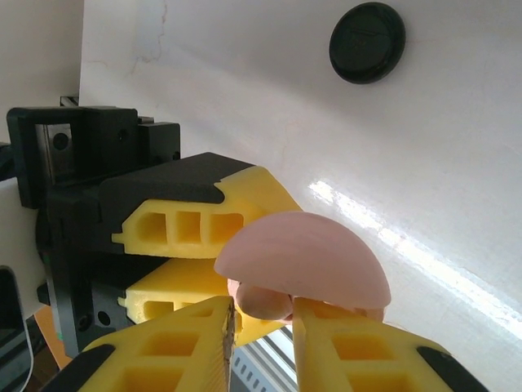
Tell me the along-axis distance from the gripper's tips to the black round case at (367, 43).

15.6 centimeters along the approach axis.

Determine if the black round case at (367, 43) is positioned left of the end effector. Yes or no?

no

